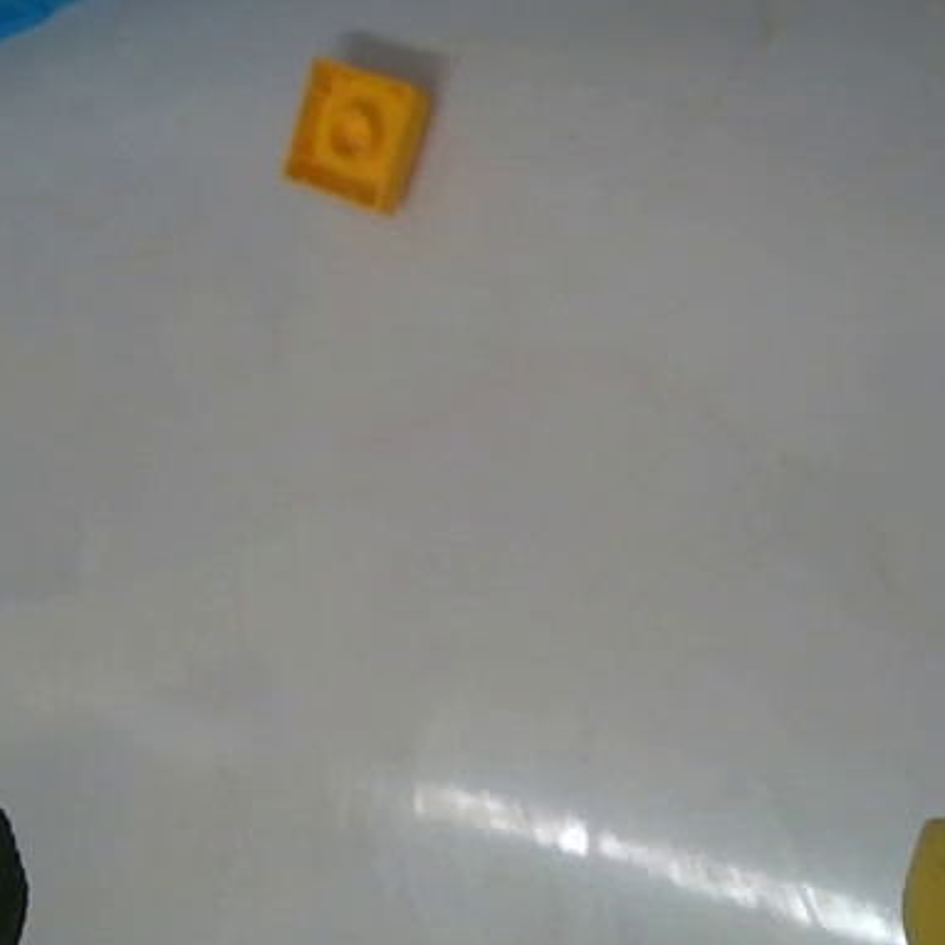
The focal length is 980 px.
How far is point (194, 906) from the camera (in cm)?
31.8
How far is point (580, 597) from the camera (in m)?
0.245
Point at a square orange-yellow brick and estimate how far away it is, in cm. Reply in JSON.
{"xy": [359, 127], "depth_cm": 24.5}
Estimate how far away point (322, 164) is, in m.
0.252
